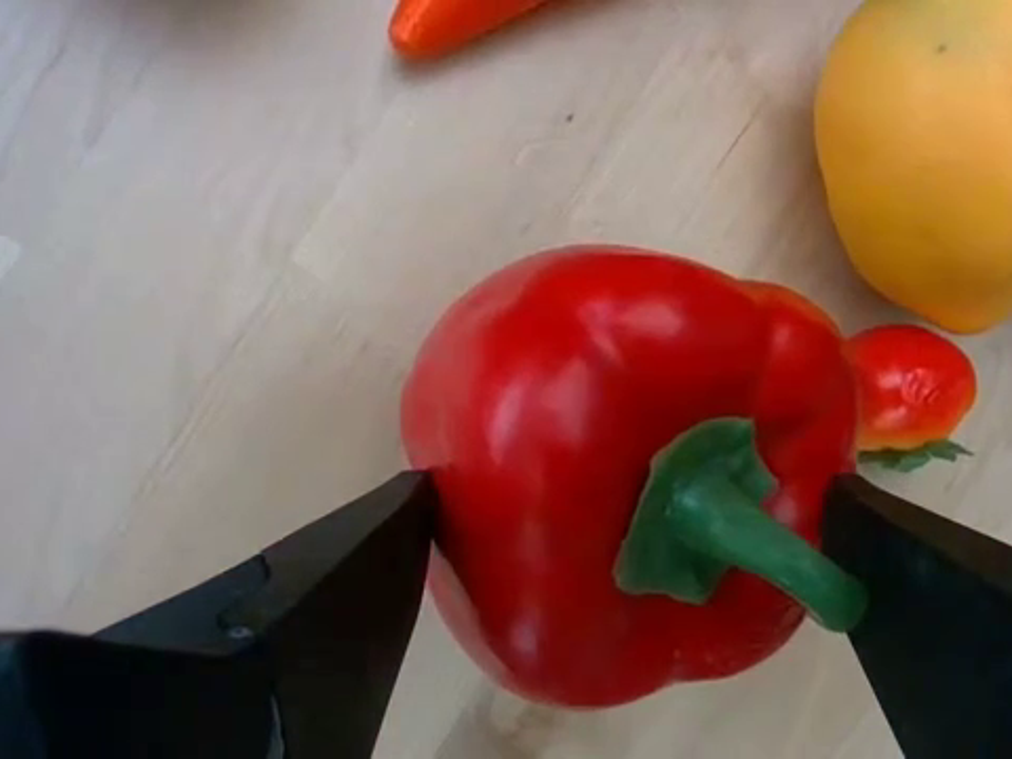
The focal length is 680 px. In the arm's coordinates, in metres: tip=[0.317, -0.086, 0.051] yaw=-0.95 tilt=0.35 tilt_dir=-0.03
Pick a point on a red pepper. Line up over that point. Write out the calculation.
Red pepper: pixel (623, 464)
Where the gripper would land: (604, 504)
Offset right in the picture ≈ -0.002 m
Offset up in the picture ≈ 0.009 m
Picture right, in the arm's axes = (cos(yaw), sin(yaw)) = (cos(-0.95), sin(-0.95)) = (0.582, -0.813)
Picture up, in the arm's axes = (-sin(yaw), cos(yaw)) = (0.813, 0.582)
Move = offset right × picture right + offset up × picture up = -0.002 × (0.582, -0.813) + 0.009 × (0.813, 0.582) = (0.006, 0.007) m
Target = tip + move = (0.317, -0.086) + (0.006, 0.007) = (0.323, -0.079) m
Length of the move = √(0.006² + 0.007²) = 0.009 m
Already lined up (within 0.02 m)? 0.009 < 0.02, so yes
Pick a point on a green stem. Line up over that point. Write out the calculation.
Green stem: pixel (717, 517)
Where the gripper would land: (604, 504)
Offset right in the picture ≈ 0.009 m
Offset up in the picture ≈ 0.002 m
Picture right, in the arm's axes = (cos(yaw), sin(yaw)) = (cos(-0.95), sin(-0.95)) = (0.582, -0.813)
Picture up, in the arm's axes = (-sin(yaw), cos(yaw)) = (0.813, 0.582)
Move = offset right × picture right + offset up × picture up = 0.009 × (0.582, -0.813) + 0.002 × (0.813, 0.582) = (0.007, -0.006) m
Target = tip + move = (0.317, -0.086) + (0.007, -0.006) = (0.324, -0.092) m
Length of the move = √(0.007² + (-0.006)²) = 0.009 m
Already lined up (within 0.02 m)? 0.009 < 0.02, so yes
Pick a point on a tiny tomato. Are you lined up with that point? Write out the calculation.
Tiny tomato: pixel (909, 384)
Where the gripper would land: (604, 504)
Offset right in the picture ≈ 0.083 m
Offset up in the picture ≈ 0.014 m
Picture right, in the arm's axes = (cos(yaw), sin(yaw)) = (cos(-0.95), sin(-0.95)) = (0.582, -0.813)
Picture up, in the arm's axes = (-sin(yaw), cos(yaw)) = (0.813, 0.582)
Move = offset right × picture right + offset up × picture up = 0.083 × (0.582, -0.813) + 0.014 × (0.813, 0.582) = (0.060, -0.059) m
Target = tip + move = (0.317, -0.086) + (0.060, -0.059) = (0.377, -0.145) m
Length of the move = √(0.060² + (-0.059)²) = 0.084 m
Lined up (within 0.02 m)? 0.084 ≥ 0.02, so no
